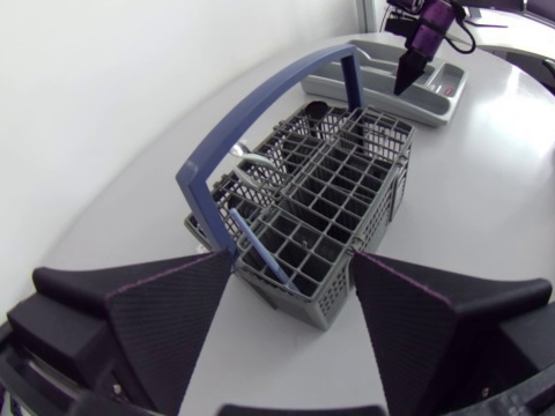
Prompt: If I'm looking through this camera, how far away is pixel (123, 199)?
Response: 0.500m.

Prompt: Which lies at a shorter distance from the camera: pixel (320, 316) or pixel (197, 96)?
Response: Pixel (320, 316).

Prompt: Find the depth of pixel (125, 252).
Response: 0.403m.

